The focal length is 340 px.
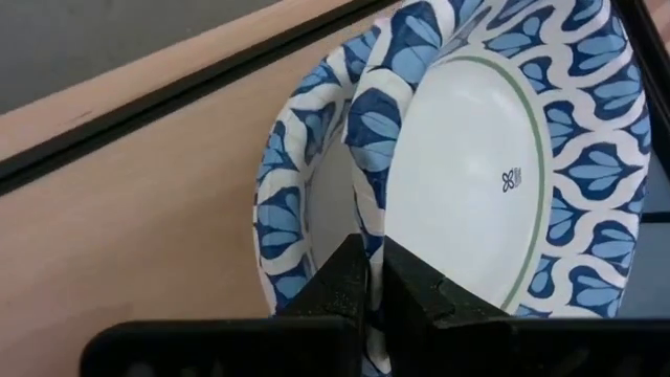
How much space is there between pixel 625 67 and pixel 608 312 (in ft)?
0.374

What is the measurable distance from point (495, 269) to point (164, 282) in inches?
6.33

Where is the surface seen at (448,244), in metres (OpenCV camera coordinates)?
(0.050, 0.024, 0.153)

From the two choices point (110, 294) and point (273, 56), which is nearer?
point (110, 294)

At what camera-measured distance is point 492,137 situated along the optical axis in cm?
16.4

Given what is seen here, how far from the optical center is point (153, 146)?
0.515 ft

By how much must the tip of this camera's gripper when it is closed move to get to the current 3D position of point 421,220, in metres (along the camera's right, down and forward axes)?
(0.025, -0.007, 0.033)

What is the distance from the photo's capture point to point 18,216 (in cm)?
13.5

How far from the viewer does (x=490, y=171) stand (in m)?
0.165

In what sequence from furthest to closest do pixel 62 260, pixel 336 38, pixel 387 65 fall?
pixel 336 38 → pixel 62 260 → pixel 387 65

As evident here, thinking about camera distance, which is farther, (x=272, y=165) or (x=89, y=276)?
(x=89, y=276)

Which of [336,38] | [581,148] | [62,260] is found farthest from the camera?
[336,38]

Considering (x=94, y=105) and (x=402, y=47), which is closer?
(x=402, y=47)

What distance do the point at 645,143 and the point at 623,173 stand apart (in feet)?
0.053

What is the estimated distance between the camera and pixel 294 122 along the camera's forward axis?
0.342ft

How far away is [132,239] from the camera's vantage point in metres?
0.150

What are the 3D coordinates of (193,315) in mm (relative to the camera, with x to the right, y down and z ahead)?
(-68, 58, 158)

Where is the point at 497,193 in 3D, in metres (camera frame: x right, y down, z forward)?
(0.080, 0.001, 0.169)

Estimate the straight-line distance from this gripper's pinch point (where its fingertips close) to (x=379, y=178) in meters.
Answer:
0.034

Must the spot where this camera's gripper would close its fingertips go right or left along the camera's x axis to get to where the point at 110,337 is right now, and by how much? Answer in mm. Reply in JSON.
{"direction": "left", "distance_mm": 34}

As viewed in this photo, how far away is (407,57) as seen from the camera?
8.8cm

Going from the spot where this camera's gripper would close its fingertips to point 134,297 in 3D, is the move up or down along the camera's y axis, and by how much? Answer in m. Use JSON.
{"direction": "down", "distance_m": 0.028}

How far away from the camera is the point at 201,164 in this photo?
0.165 meters

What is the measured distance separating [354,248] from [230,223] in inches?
3.67

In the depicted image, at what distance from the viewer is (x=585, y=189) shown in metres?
0.173

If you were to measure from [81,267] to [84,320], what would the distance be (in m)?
0.022

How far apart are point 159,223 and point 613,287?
0.217 meters
